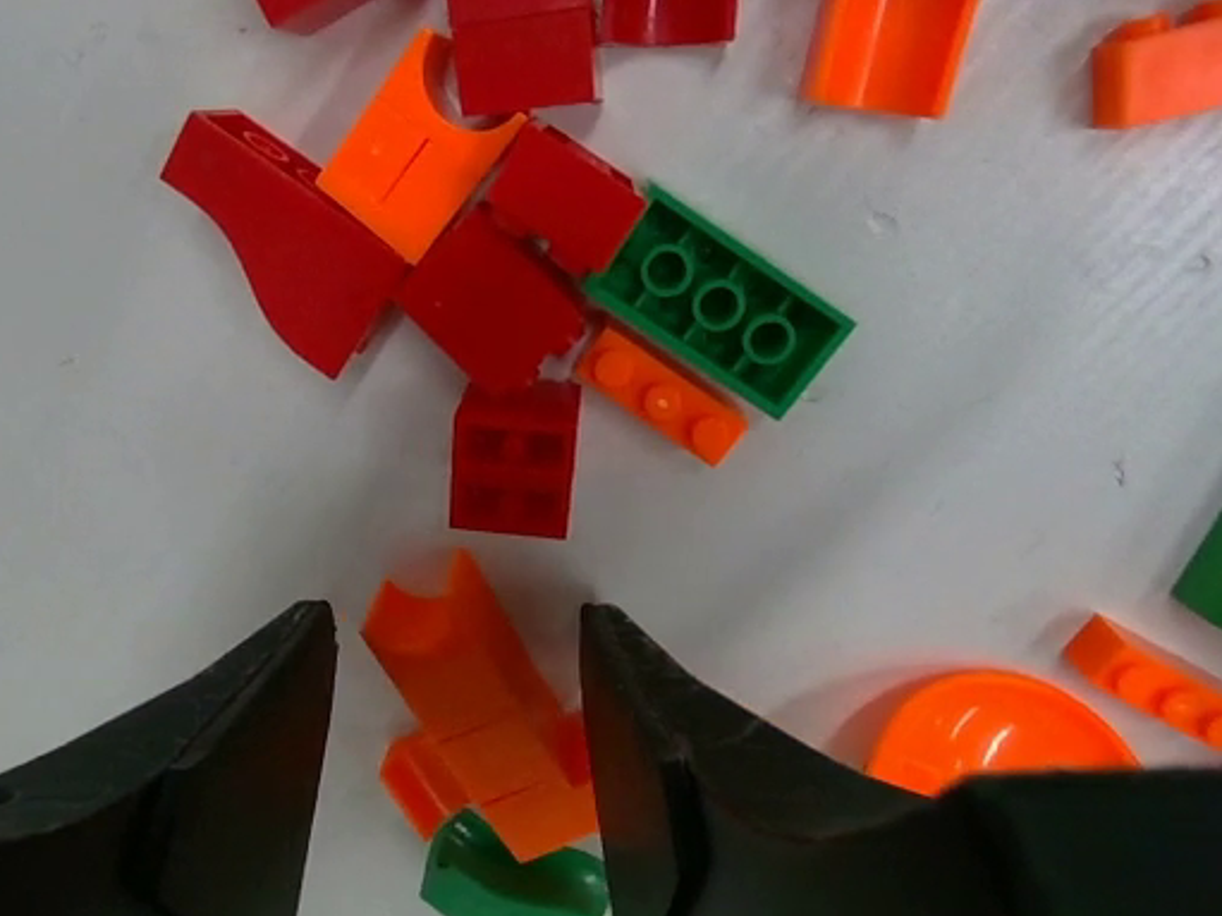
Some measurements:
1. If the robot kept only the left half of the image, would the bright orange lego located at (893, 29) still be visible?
No.
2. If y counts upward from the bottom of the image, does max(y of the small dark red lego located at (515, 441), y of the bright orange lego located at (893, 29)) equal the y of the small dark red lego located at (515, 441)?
No.
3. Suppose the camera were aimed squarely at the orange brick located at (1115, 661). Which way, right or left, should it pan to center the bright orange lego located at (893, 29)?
Left.
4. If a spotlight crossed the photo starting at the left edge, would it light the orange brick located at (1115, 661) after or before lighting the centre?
After.
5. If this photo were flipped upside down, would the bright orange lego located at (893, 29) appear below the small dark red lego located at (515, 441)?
Yes.
